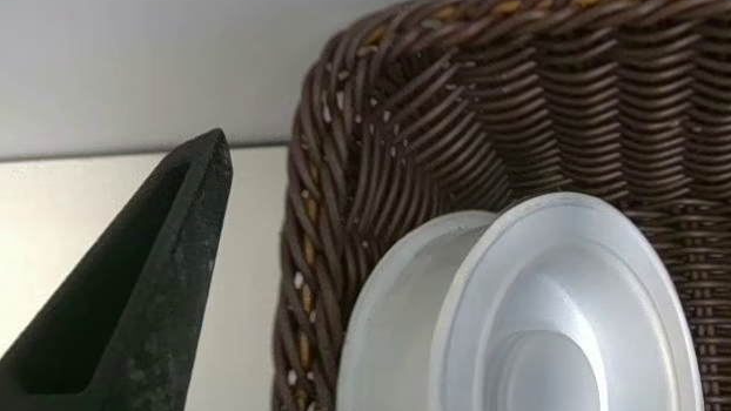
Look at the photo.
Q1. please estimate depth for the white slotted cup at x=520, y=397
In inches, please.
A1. Around 7.2 inches.

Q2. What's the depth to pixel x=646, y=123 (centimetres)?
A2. Around 21.4 centimetres.

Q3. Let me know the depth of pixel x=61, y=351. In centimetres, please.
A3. Around 8.3 centimetres.

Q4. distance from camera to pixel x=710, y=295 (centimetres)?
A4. Around 23.8 centimetres.

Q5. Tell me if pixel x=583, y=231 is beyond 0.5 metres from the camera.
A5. No.

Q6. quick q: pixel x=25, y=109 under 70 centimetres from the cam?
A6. Yes.

